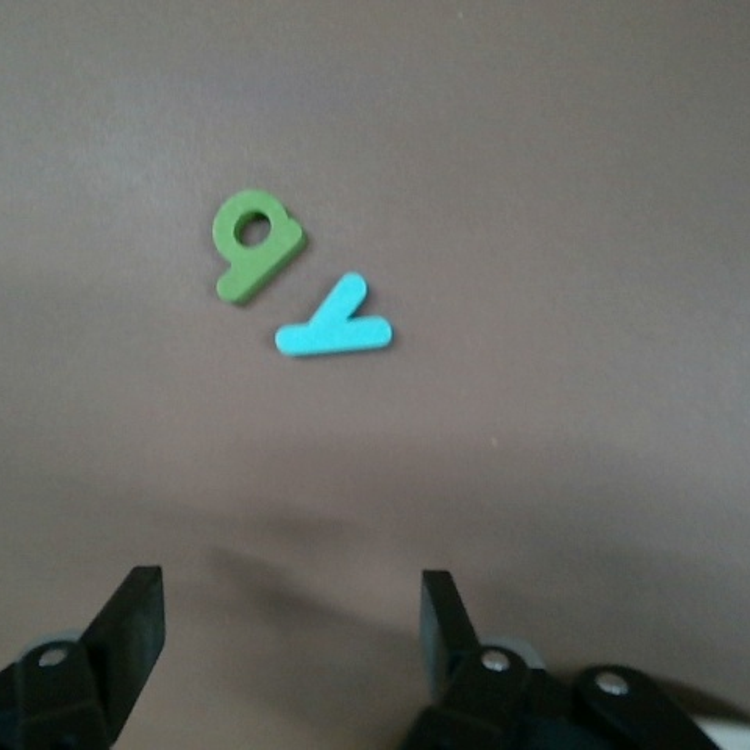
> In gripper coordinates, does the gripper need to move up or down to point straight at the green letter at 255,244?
up
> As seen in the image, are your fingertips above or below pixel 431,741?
above
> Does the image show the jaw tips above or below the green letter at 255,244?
below
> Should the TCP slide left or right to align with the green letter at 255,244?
left
